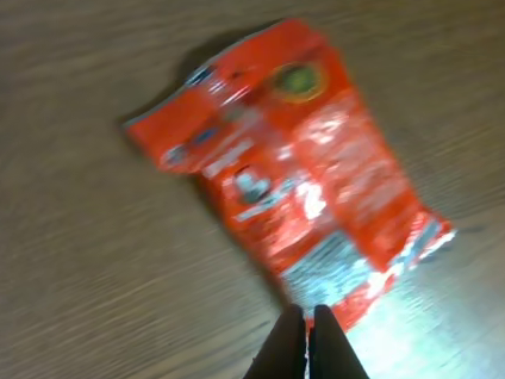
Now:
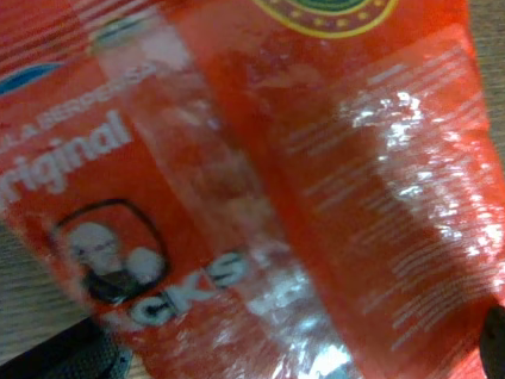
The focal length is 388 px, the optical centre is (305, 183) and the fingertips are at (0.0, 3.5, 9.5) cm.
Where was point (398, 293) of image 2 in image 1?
[358, 194]
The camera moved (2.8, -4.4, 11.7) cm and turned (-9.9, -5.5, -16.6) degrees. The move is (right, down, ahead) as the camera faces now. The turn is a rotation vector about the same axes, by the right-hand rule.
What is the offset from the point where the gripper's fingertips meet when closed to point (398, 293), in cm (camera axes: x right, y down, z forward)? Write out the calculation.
Match in image 1: (358, 194)
Lens distortion: small
Corrected for the turn = (358, 194) rotated by (9.9, 5.5, 16.6) degrees = (401, 148)
Disparity in y = 148 - 293 = -145 px
Pixels from centre = 148 - 183 = -35 px
Depth = (focal length · move down - pixels from centre · move ahead) / disparity = (388 · (-4.4) - (-35) · 11.7) / (-145) = (-1707.2 - (-409.5)) / (-145) = -1297.7 / (-145) = 8.9 cm
Right of the camera = (x - centre x) · depth / focal length = (398 - 305) · 8.9 / 388 = 2.1 cm
Down from the camera = (y - centre y) · depth / focal length = (293 - 183) · 8.9 / 388 = 2.5 cm
From the fingertips = (right, down, depth) - fingertips = (2.1, 2.5, 8.9) - (0.0, 3.5, 9.5) = (2.1, -1.0, -0.6) cm
Would the fingertips close on that exact spot? maybe
